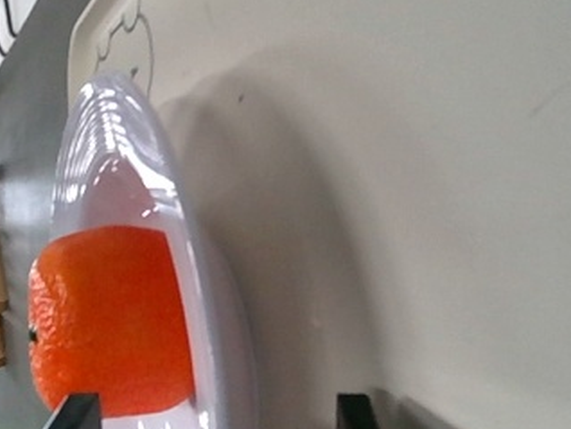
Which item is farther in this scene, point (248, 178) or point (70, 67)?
point (70, 67)

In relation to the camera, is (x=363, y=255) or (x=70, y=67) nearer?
(x=363, y=255)

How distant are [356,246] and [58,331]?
10.5cm

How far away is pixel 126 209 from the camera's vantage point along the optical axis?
0.881 feet

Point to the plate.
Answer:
(117, 146)

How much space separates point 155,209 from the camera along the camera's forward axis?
0.836 feet

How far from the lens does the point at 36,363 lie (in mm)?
226

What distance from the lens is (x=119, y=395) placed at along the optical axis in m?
0.22

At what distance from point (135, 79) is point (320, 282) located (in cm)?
17.8

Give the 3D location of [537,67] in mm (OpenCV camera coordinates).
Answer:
(42, -25, 119)

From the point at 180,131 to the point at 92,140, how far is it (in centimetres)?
3.4

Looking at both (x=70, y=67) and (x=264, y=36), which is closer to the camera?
(x=264, y=36)

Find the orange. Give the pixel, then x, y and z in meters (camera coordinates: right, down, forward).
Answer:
(114,316), at (-0.055, 0.032, 0.219)

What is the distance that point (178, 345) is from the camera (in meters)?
0.23

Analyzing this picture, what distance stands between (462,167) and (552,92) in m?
0.02

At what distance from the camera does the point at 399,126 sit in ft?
0.50

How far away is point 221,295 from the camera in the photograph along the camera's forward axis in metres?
0.21

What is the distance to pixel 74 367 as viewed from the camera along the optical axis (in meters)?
0.22

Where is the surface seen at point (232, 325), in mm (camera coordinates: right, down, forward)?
(-16, 33, 206)
